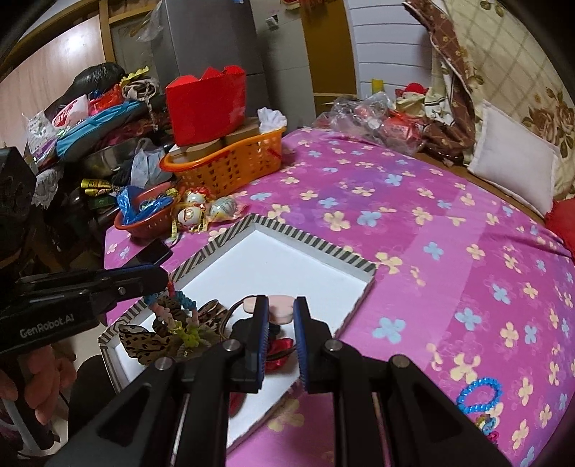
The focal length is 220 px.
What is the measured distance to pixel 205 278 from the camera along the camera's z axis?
1.056 ft

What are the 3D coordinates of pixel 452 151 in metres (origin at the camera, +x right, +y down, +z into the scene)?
(0.627, -0.340, 0.546)

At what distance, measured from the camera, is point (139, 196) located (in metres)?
0.482

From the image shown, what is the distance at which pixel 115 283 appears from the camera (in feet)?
0.335

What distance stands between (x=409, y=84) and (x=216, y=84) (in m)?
0.926

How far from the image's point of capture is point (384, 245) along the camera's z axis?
0.317 metres

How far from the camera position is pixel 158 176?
100.6 centimetres

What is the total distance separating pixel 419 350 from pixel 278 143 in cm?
52.6

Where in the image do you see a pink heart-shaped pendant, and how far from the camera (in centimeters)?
(280,311), 12.9 centimeters

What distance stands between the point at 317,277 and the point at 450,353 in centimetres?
20.7

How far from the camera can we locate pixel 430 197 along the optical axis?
39.4cm

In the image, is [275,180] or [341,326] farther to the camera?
[275,180]

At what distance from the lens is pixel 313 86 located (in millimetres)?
1129

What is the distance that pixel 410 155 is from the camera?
0.612m

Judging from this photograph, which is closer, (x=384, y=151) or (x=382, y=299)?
(x=382, y=299)

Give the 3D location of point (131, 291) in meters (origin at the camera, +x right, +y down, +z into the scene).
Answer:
(-0.090, 0.028, 0.112)

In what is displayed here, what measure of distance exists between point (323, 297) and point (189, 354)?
0.176 meters

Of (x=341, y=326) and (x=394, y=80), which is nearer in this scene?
(x=341, y=326)
